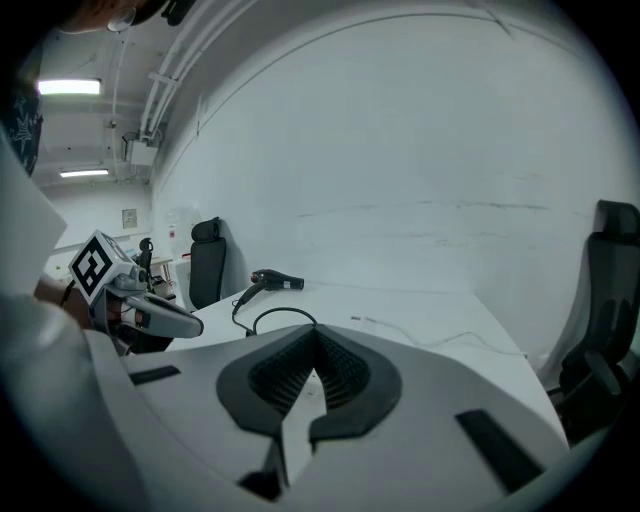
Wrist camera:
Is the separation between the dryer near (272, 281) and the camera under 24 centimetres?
no
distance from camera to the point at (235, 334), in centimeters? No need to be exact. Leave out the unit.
34
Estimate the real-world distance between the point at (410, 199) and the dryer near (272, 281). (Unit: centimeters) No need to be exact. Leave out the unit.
61
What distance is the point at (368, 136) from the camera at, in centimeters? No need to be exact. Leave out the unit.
47
